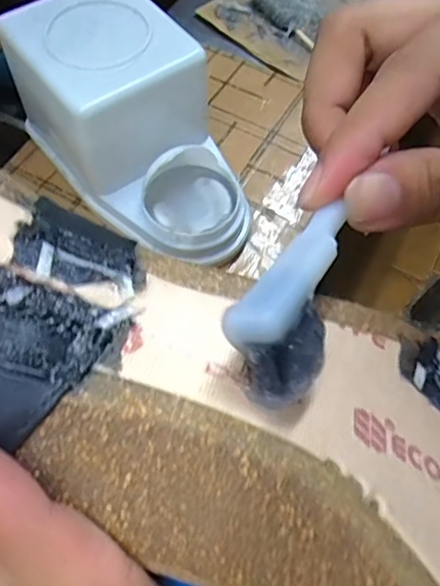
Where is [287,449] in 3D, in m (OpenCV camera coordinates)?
(0.014, 0.033, 0.114)

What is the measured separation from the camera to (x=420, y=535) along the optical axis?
0.113 m

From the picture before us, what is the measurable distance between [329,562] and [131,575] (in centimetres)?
3.9

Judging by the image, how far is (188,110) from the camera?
36.5 centimetres

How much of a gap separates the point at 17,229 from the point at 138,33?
25.9 cm

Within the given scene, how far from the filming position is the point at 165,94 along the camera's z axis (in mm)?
339

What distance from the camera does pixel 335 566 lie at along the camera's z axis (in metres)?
0.105

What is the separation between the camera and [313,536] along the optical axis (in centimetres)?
10.6

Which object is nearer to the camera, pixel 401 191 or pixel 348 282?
pixel 401 191

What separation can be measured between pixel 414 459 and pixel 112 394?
7.1 cm

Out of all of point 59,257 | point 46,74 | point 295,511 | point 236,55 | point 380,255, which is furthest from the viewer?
point 380,255

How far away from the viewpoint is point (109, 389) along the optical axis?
114 mm

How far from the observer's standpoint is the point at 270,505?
0.109 meters

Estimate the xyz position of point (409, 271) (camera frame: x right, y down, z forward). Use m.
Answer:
(0.460, -0.052, 1.310)

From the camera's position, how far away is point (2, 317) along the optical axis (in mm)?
113

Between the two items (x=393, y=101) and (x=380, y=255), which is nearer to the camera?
(x=393, y=101)

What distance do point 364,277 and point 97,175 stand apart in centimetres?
105.7

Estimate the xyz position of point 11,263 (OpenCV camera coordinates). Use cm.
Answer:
(-4.6, -0.7, 12.1)

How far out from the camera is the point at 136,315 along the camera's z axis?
0.416 ft

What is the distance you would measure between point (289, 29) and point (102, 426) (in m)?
0.476

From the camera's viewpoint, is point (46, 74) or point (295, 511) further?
point (46, 74)

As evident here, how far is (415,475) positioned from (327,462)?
24mm

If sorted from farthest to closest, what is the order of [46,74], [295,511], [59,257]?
1. [46,74]
2. [59,257]
3. [295,511]
